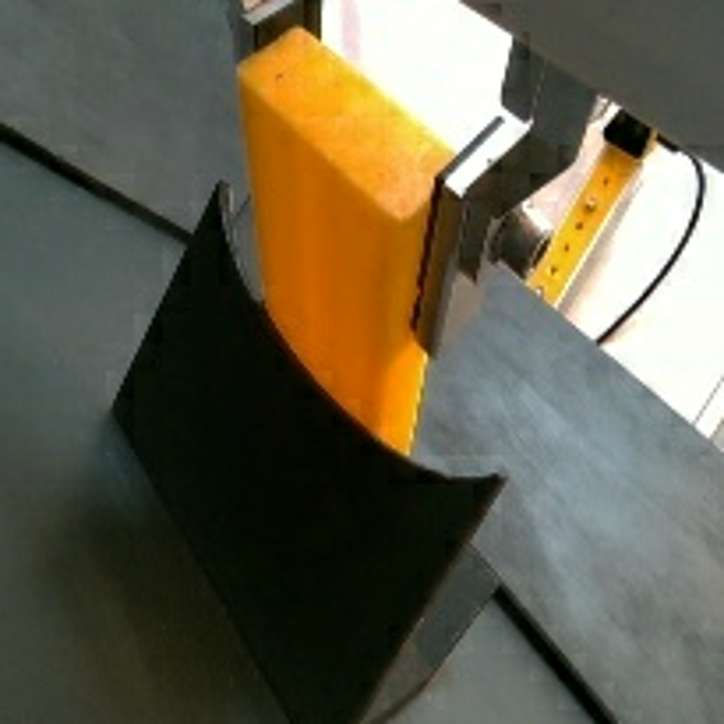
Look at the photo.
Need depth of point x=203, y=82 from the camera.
Depth: 477 mm.
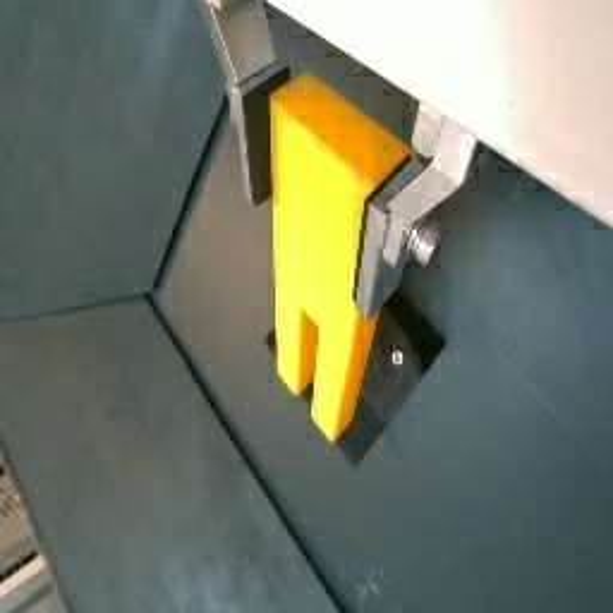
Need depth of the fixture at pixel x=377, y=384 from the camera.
Depth: 334 mm.
